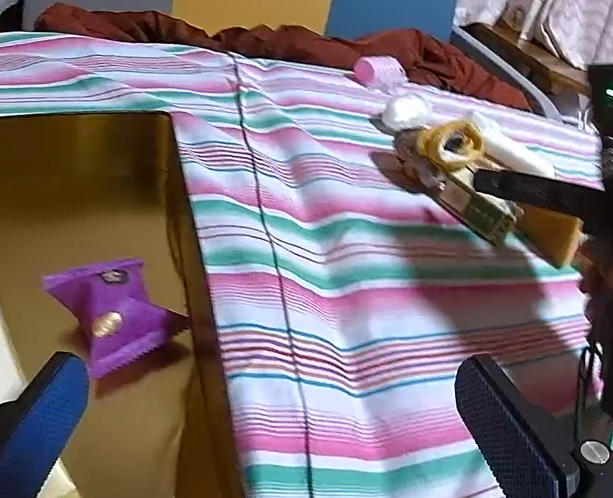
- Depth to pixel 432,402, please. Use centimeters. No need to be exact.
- 23 cm
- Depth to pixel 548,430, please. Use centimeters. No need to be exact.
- 8 cm
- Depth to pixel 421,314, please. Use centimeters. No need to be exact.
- 28 cm
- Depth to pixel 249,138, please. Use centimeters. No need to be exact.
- 37 cm
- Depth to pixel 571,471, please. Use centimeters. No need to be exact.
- 6 cm
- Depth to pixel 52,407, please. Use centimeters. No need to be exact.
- 9 cm
